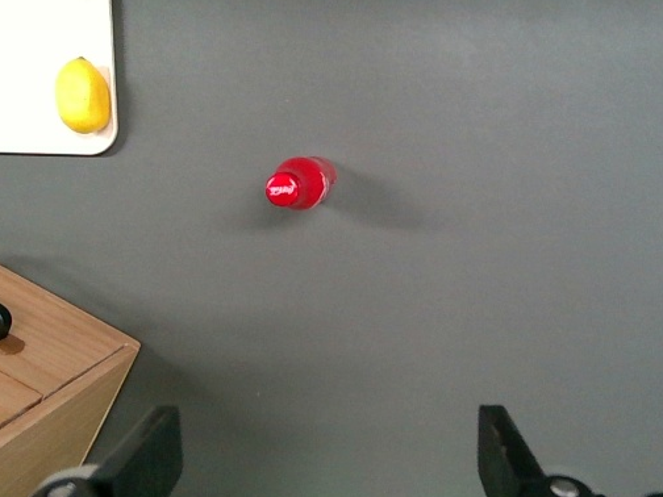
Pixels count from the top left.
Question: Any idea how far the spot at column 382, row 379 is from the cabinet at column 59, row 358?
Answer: Roughly 14.7 in.

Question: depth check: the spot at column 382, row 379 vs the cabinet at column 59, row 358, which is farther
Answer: The spot at column 382, row 379.

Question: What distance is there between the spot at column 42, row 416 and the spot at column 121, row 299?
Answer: Roughly 7.9 in.

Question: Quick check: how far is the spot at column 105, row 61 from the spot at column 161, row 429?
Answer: Roughly 23.0 in.

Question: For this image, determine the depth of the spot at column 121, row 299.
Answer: Roughly 25.9 in.

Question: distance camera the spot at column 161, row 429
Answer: Roughly 5.1 in.

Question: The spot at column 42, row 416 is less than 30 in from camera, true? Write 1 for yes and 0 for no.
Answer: 1

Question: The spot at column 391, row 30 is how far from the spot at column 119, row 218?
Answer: Roughly 15.7 in.

